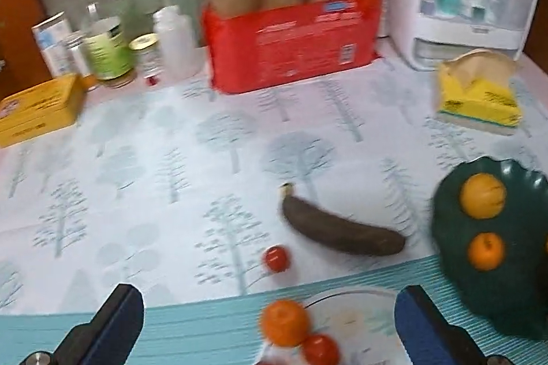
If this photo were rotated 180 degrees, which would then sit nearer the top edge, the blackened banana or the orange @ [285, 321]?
The orange.
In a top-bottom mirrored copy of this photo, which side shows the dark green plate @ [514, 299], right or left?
Right.
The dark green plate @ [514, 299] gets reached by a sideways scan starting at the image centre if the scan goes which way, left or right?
Right.
